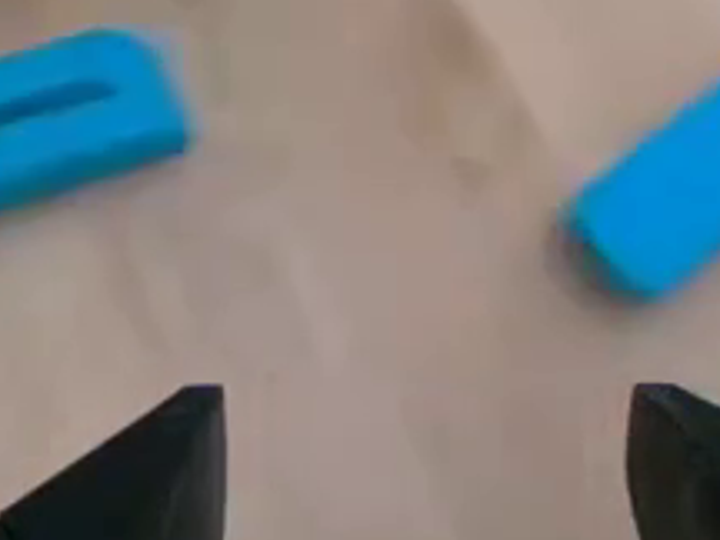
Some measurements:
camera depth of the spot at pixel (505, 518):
169 mm.
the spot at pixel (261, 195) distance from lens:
183 mm.
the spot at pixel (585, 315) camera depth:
183 mm.
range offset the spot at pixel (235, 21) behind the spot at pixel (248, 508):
32 mm.
